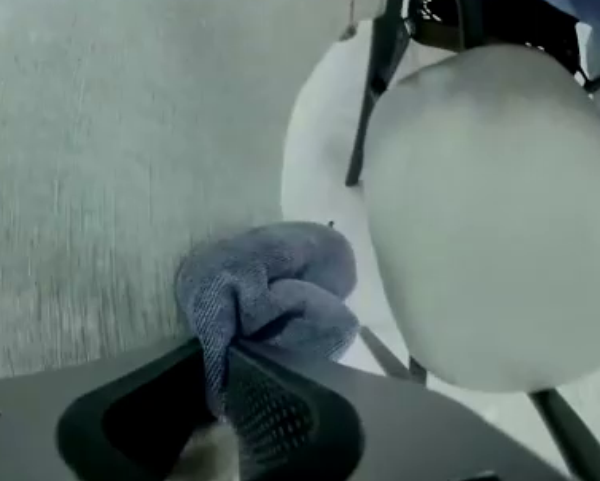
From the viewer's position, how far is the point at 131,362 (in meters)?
0.067

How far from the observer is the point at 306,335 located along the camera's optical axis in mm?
120

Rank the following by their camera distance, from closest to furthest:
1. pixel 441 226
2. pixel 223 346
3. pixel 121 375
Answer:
1. pixel 121 375
2. pixel 223 346
3. pixel 441 226

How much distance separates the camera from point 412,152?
295 millimetres

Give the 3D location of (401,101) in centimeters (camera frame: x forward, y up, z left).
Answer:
(31.4, 18.6, -15.1)

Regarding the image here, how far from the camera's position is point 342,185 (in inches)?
31.78

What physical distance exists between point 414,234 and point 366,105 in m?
0.282

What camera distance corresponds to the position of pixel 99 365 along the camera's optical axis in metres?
0.059

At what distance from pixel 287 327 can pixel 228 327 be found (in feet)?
0.099

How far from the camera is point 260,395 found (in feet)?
0.264

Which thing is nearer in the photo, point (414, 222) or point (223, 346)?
point (223, 346)

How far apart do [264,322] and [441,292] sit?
225 mm

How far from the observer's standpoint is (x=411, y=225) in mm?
284

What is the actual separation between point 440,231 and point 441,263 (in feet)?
0.110

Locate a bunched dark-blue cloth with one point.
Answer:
(264,292)

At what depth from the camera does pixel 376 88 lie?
372 mm

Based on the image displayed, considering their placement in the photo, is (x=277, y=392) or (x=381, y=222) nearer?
(x=277, y=392)

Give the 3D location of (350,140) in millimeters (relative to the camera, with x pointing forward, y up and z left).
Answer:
(822, 335, -186)
